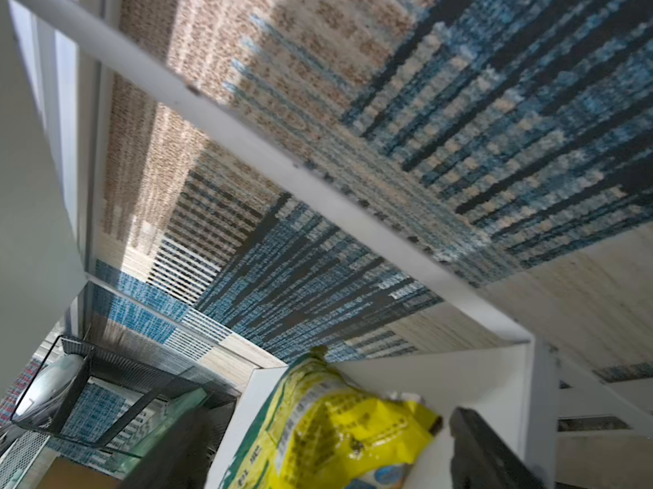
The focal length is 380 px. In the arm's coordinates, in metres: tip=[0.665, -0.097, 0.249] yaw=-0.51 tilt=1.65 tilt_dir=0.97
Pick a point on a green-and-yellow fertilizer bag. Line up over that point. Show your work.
Green-and-yellow fertilizer bag: at (325, 434)
Spot straight below the gripper: (331, 433)
Error right in the picture ≈ -0.017 m
Error up in the picture ≈ 0.018 m
Picture right, in the arm's axes = (cos(yaw), sin(yaw)) = (cos(-0.51), sin(-0.51)) = (0.873, -0.488)
Picture up, in the arm's axes = (-sin(yaw), cos(yaw)) = (0.488, 0.873)
Move = error right × picture right + error up × picture up = -0.017 × (0.873, -0.488) + 0.018 × (0.488, 0.873) = (-0.006, 0.024) m
Goal = tip + move = (0.665, -0.097) + (-0.006, 0.024) = (0.659, -0.073) m
Length of the move = √((-0.006)² + 0.024²) = 0.025 m
Lined up to begin with (within 0.02 m)? 0.025 ≥ 0.02, so no
